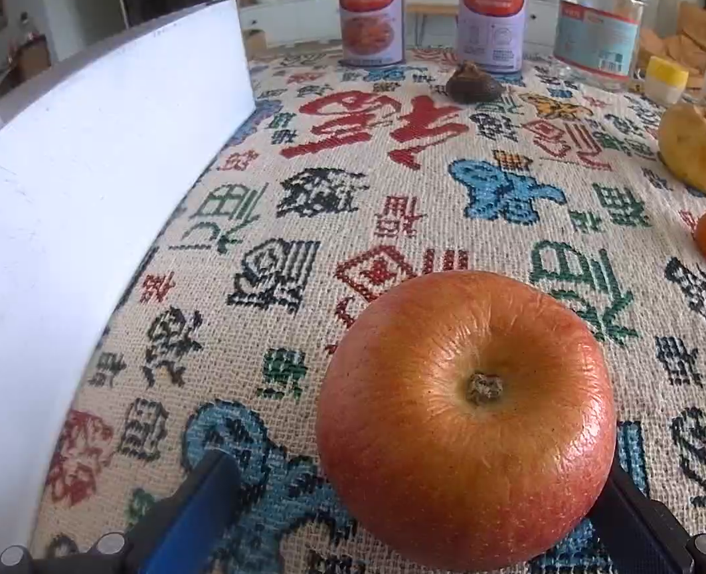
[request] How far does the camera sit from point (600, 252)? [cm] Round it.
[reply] roughly 16 centimeters
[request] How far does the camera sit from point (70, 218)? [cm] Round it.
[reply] roughly 13 centimeters
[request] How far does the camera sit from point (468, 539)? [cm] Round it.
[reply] roughly 6 centimeters
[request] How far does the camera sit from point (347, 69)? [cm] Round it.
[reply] roughly 37 centimeters
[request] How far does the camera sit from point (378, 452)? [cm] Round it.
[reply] roughly 7 centimeters
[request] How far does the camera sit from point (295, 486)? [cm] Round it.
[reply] roughly 11 centimeters
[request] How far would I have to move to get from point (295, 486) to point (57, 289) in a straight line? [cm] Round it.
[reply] roughly 12 centimeters
